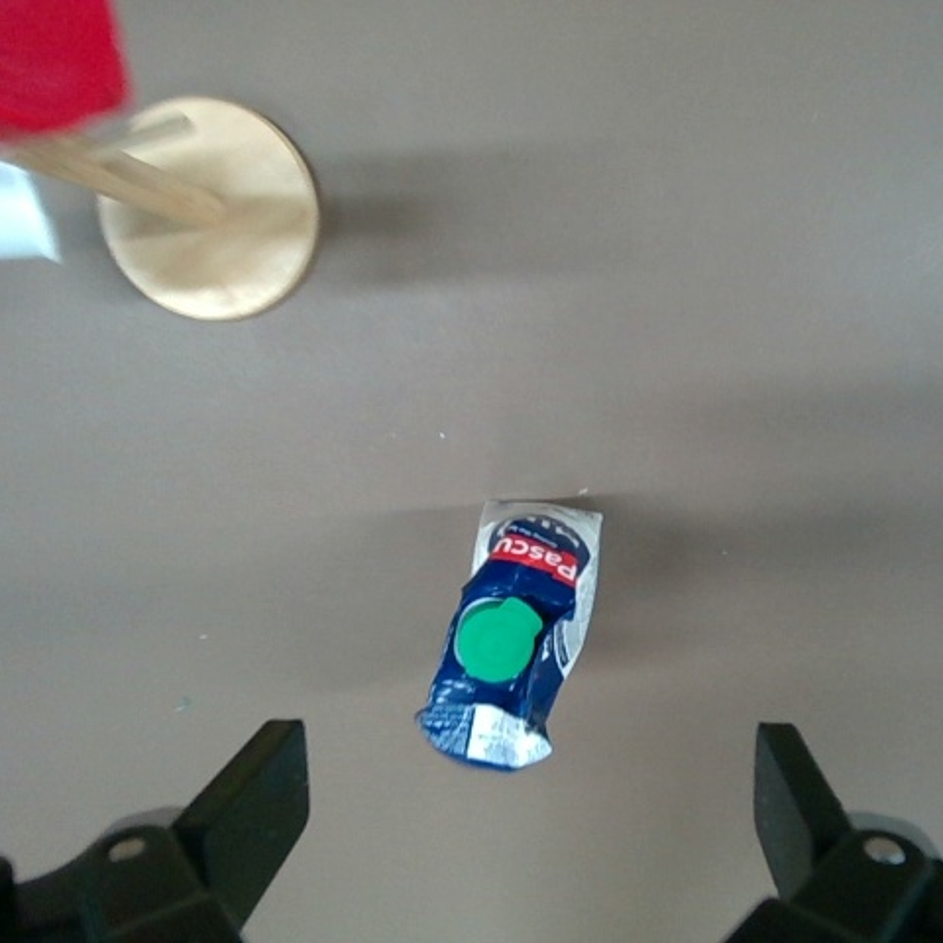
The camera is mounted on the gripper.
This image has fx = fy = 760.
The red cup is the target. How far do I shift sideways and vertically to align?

left by 124 millimetres, up by 158 millimetres

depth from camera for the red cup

~182 millimetres

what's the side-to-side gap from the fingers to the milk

left by 15 millimetres

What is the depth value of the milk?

~303 millimetres

